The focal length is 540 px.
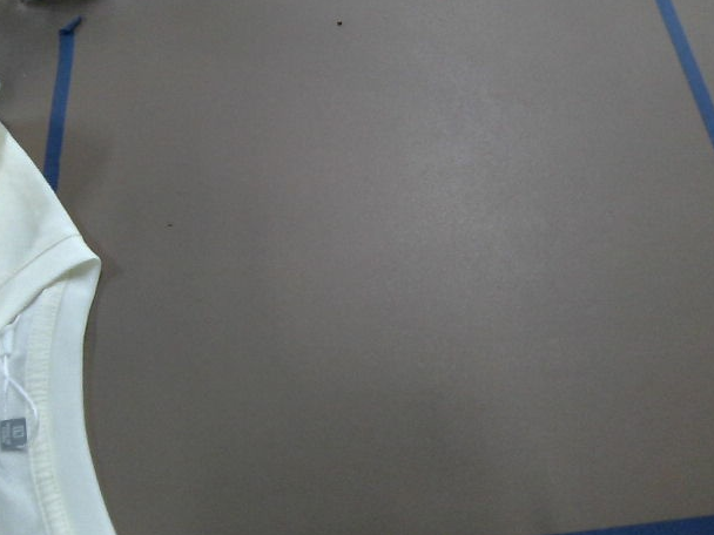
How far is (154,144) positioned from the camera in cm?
34.1

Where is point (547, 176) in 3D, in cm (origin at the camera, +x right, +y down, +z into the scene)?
(10.7, -5.1, 30.3)

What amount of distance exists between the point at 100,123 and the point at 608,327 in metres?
0.327

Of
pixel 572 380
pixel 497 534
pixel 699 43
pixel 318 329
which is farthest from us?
pixel 699 43

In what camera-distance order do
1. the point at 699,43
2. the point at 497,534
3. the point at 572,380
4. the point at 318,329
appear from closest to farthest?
the point at 497,534 → the point at 572,380 → the point at 318,329 → the point at 699,43

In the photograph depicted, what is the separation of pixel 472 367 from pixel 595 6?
247mm

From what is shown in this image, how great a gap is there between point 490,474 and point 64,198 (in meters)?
0.289

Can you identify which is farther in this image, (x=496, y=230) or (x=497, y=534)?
(x=496, y=230)

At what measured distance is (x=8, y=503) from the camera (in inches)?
10.61

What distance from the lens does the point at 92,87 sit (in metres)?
0.364

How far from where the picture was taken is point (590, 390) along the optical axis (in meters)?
0.259

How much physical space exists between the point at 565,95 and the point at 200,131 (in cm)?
22.3

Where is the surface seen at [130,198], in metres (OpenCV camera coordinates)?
(-0.136, -0.041, 0.328)

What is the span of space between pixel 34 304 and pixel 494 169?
0.894 ft

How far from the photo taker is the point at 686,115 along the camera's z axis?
0.307 metres

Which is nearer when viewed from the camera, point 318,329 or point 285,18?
point 318,329

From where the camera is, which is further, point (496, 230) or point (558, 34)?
point (558, 34)

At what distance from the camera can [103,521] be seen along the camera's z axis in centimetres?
26.1

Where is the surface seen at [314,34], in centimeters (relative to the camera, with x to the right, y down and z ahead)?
(-2.8, -15.4, 36.0)

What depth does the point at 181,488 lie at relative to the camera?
0.264 meters

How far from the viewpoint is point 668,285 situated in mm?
273

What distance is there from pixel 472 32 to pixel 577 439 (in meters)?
0.251

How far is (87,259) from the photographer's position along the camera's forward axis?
31.6cm
